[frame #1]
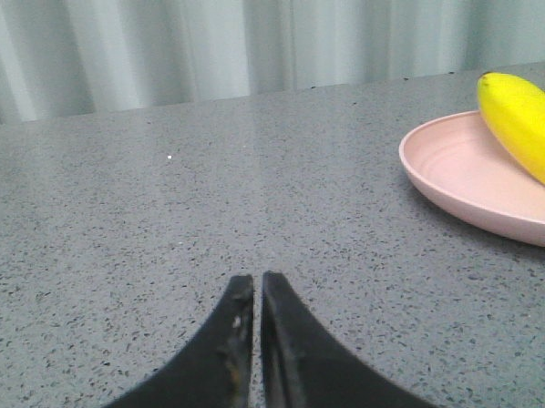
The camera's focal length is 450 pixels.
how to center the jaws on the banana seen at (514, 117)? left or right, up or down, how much Approximately 177 mm right and 18 mm up.
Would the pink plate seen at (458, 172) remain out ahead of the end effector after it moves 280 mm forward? no
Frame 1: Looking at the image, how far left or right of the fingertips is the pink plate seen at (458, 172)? That's 151 mm right.
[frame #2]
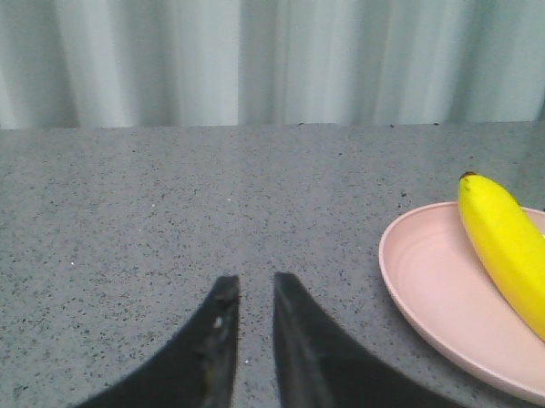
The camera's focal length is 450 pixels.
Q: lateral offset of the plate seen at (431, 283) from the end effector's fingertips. My estimate is 133 mm right.
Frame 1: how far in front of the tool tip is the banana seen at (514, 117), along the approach 203 mm ahead.
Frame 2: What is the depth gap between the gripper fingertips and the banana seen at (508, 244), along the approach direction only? 179 mm ahead.
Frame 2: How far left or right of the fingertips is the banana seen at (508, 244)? Something like 176 mm right.
